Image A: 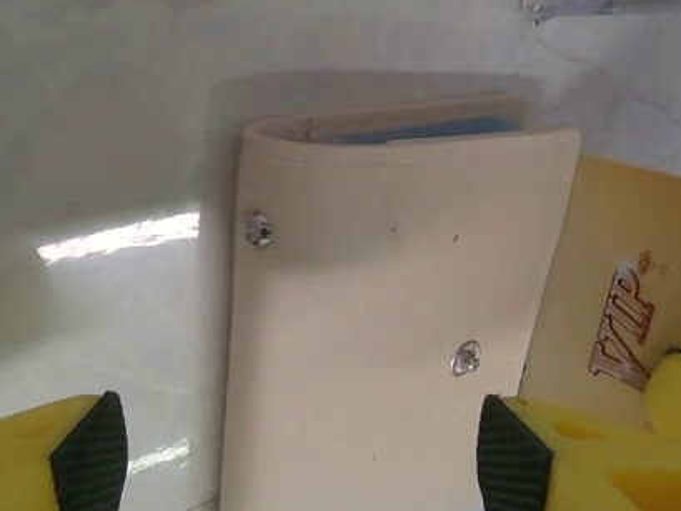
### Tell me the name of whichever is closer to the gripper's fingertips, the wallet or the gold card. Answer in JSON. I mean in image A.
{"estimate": "wallet"}

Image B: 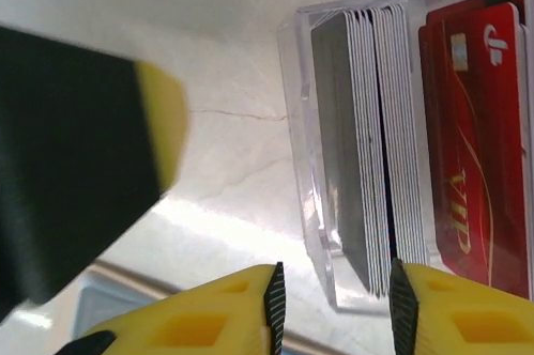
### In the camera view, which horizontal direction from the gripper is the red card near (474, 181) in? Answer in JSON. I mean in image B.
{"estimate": "right"}

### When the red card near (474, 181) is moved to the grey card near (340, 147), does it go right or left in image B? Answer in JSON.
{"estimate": "left"}

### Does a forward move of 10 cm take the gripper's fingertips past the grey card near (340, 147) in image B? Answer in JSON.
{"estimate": true}

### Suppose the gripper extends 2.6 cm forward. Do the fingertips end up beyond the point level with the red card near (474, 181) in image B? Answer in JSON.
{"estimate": false}

